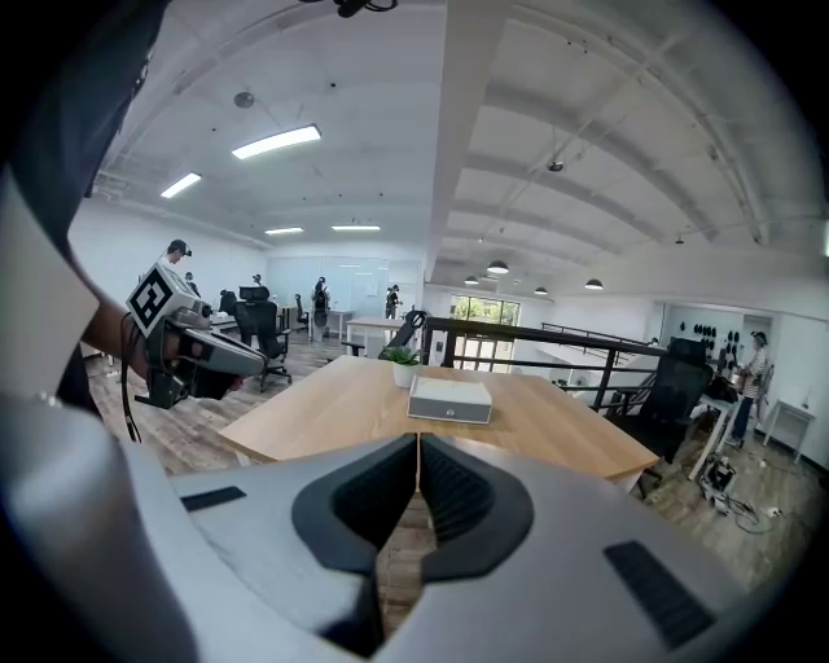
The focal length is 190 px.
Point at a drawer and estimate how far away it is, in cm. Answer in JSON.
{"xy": [448, 412], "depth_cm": 54.6}
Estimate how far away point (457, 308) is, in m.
6.11
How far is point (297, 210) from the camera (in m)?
4.30
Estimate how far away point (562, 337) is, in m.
1.22
